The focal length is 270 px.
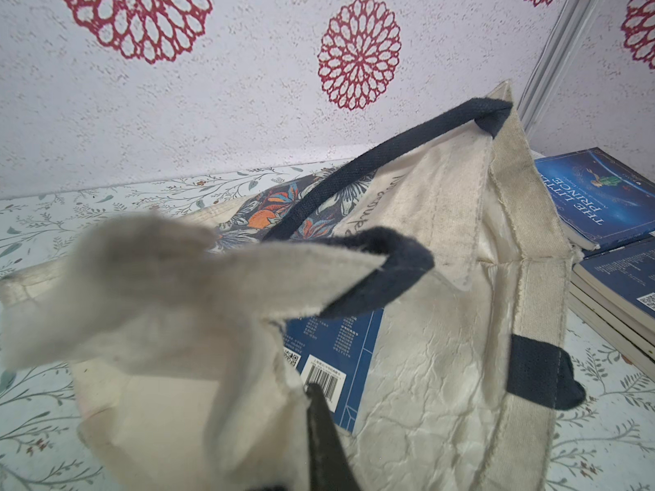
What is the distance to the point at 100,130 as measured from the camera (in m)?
0.435

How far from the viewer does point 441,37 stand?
546 millimetres

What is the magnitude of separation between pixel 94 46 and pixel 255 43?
9.18 inches

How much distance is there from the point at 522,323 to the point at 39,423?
0.384 m

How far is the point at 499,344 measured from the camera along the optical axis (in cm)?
22.4

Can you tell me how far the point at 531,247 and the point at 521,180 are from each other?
0.051 m

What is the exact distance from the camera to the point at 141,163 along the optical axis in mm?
486

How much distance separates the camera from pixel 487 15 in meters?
0.550

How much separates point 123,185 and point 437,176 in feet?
1.686

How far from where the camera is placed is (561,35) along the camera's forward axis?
622 millimetres

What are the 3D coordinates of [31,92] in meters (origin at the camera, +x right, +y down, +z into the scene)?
(-0.439, -0.214, 0.375)

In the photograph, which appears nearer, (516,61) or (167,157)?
(167,157)

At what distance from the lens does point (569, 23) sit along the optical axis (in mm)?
607

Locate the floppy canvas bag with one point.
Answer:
(425,381)

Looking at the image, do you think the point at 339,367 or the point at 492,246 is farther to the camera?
the point at 492,246

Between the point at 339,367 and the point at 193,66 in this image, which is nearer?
the point at 339,367

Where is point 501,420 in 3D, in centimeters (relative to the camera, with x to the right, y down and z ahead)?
(12.4, 11.7, 20.7)

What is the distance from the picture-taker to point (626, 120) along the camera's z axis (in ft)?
1.903
